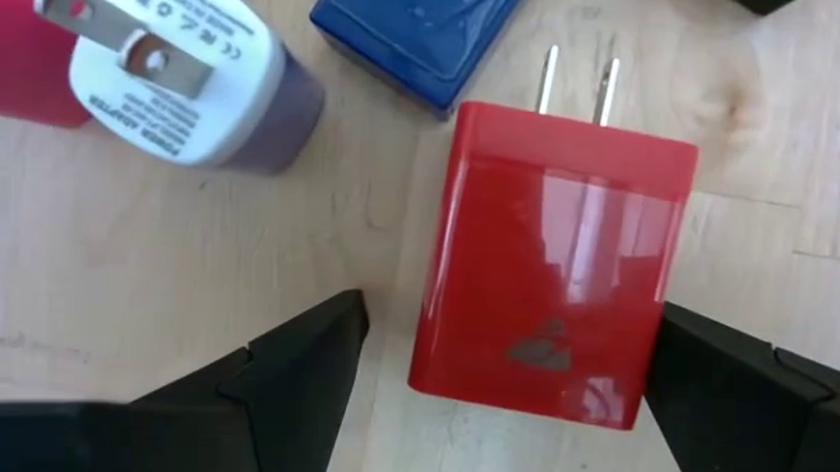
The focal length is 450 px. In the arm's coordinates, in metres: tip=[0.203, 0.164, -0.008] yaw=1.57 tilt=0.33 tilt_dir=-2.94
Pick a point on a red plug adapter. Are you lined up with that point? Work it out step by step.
Red plug adapter: pixel (557, 257)
Going straight down, the gripper lands at: (489, 306)
Gap right in the picture: about 0.012 m
Gap up in the picture: about 0.015 m
Picture right, in the arm's axes = (cos(yaw), sin(yaw)) = (cos(1.57), sin(1.57)) = (0.001, 1.000)
Picture up, in the arm's axes = (-sin(yaw), cos(yaw)) = (-1.000, 0.001)
Move = gap right * picture right + gap up * picture up = 0.012 * (0.001, 1.000) + 0.015 * (-1.000, 0.001) = (-0.015, 0.012) m
Goal = tip + move = (0.203, 0.164) + (-0.015, 0.012) = (0.188, 0.176) m
Distance to move = sqrt((-0.015)^2 + 0.012^2) = 0.019 m
Lined up (within 0.02 m)? 0.019 < 0.02, so yes
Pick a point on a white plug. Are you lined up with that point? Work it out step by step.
White plug: pixel (186, 69)
Going straight down, the gripper lands at: (489, 306)
Gap right in the picture: about -0.051 m
Gap up in the picture: about 0.047 m
Picture right, in the arm's axes = (cos(yaw), sin(yaw)) = (cos(1.57), sin(1.57)) = (0.001, 1.000)
Picture up, in the arm's axes = (-sin(yaw), cos(yaw)) = (-1.000, 0.001)
Move = gap right * picture right + gap up * picture up = -0.051 * (0.001, 1.000) + 0.047 * (-1.000, 0.001) = (-0.047, -0.051) m
Goal = tip + move = (0.203, 0.164) + (-0.047, -0.051) = (0.156, 0.113) m
Distance to move = sqrt((-0.047)^2 + (-0.051)^2) = 0.069 m
Lined up (within 0.02 m)? 0.069 >= 0.02, so no
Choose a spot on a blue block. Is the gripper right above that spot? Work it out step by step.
Blue block: pixel (422, 28)
Going straight down, the gripper lands at: (489, 306)
Gap right in the picture: about -0.015 m
Gap up in the picture: about 0.061 m
Picture right, in the arm's axes = (cos(yaw), sin(yaw)) = (cos(1.57), sin(1.57)) = (0.001, 1.000)
Picture up, in the arm's axes = (-sin(yaw), cos(yaw)) = (-1.000, 0.001)
Move = gap right * picture right + gap up * picture up = -0.015 * (0.001, 1.000) + 0.061 * (-1.000, 0.001) = (-0.061, -0.015) m
Goal = tip + move = (0.203, 0.164) + (-0.061, -0.015) = (0.142, 0.149) m
Distance to move = sqrt((-0.061)^2 + (-0.015)^2) = 0.063 m
Lined up (within 0.02 m)? 0.063 >= 0.02, so no
